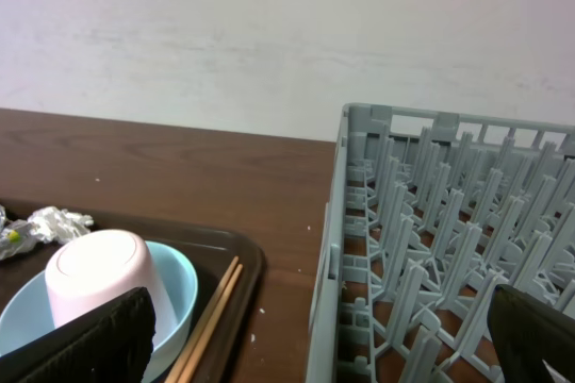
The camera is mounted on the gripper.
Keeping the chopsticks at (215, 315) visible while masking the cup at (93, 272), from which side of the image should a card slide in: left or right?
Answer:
left
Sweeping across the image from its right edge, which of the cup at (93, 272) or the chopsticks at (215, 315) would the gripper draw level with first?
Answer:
the chopsticks
